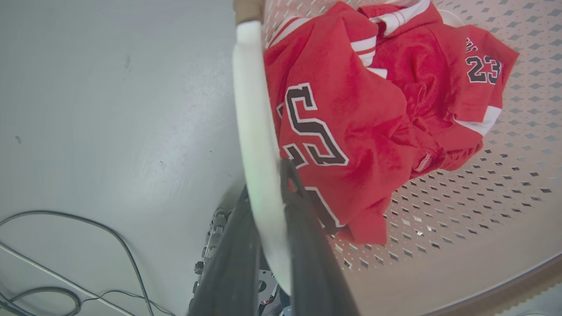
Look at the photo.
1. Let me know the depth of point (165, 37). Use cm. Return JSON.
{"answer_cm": 34.7}
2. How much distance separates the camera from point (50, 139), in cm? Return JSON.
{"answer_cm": 37.0}
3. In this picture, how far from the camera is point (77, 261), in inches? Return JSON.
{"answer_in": 17.3}
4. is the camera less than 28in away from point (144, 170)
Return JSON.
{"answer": true}
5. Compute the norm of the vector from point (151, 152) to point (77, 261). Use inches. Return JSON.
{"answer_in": 12.4}
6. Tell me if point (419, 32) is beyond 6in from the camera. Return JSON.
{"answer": true}
